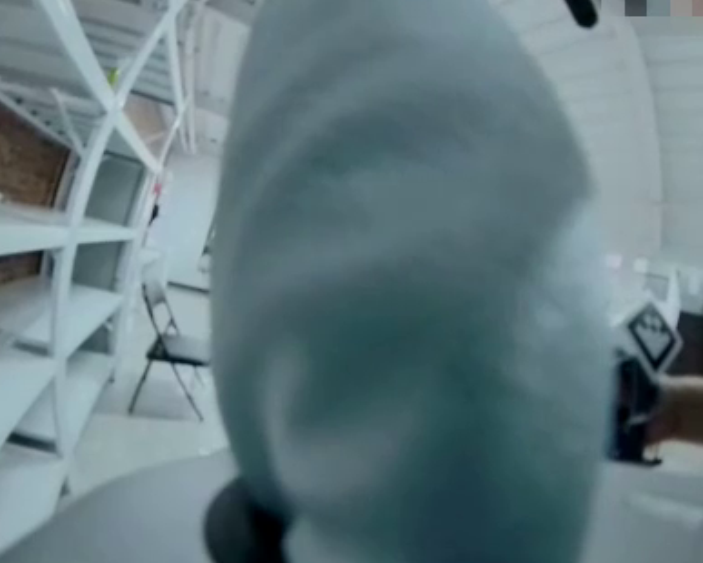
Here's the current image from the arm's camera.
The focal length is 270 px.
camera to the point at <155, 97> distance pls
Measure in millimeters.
1310 millimeters
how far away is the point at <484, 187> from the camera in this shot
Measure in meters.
0.059 meters
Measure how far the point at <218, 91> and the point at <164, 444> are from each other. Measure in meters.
3.727 meters
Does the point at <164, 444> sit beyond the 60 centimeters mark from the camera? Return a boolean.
true
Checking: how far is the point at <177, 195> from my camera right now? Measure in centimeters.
444.8 centimeters
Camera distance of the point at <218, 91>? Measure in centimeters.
289.7 centimeters
